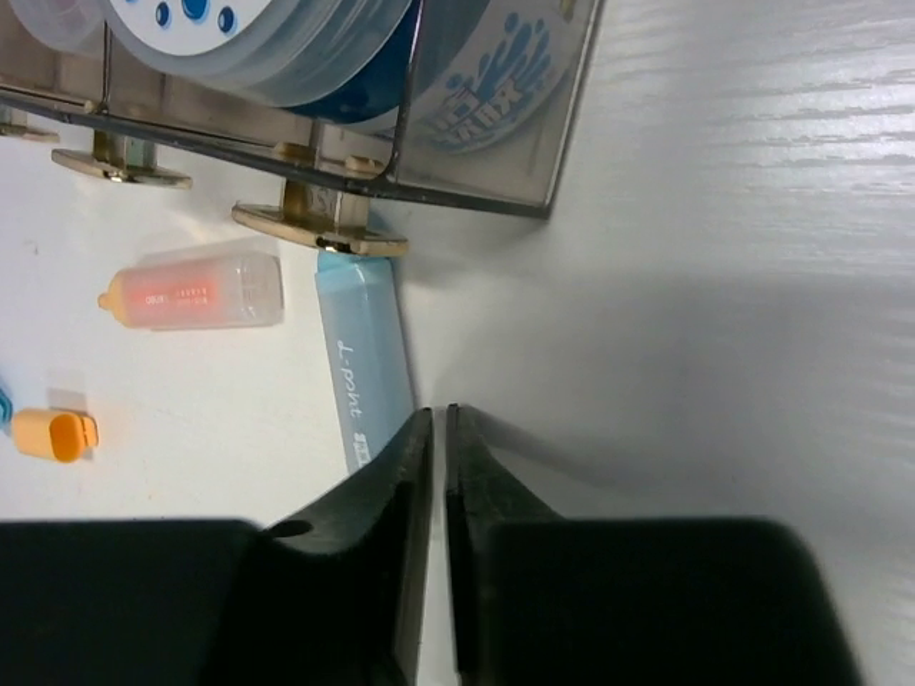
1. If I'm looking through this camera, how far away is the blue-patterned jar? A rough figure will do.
3in
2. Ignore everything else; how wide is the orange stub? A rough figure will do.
1in
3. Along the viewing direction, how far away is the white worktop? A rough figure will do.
5in
